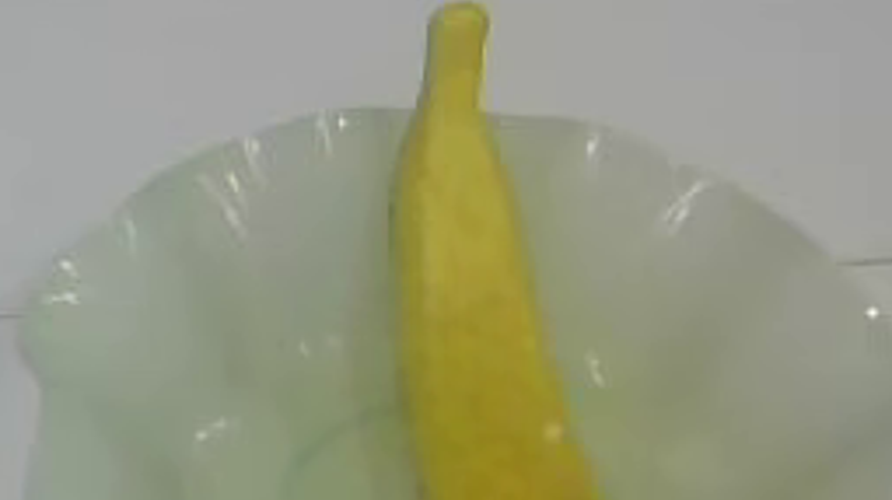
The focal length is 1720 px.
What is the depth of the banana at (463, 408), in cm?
44.0
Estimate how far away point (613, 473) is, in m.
0.46
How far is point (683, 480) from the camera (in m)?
0.45
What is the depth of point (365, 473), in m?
0.45
